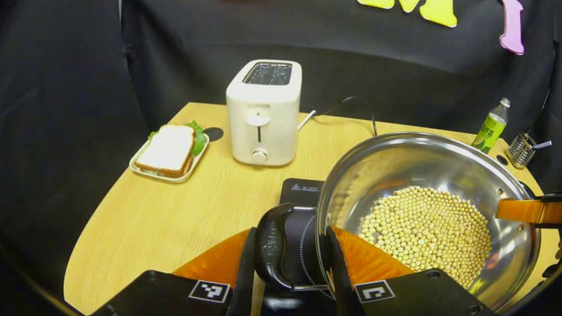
| the pot at <427, 214> vs the wooden table at <148, 222> nearer | the pot |
| the sandwich at <168, 151> vs point <266, 272> nearer | point <266, 272> |
| point <462, 240> vs the white toaster at <264, 111> nearer | point <462, 240> |
| point <226, 40> vs point <208, 77> nearer | point <226, 40> |
| the black induction cooktop at <301, 194> vs point <453, 101> nearer | the black induction cooktop at <301, 194> |
| direct distance the sandwich at <168, 151>–the white toaster at <264, 111> | 7 in |
| point <170, 42> range from camera | 18 in |
| point <170, 42> distance from point <214, 106> | 10 in |
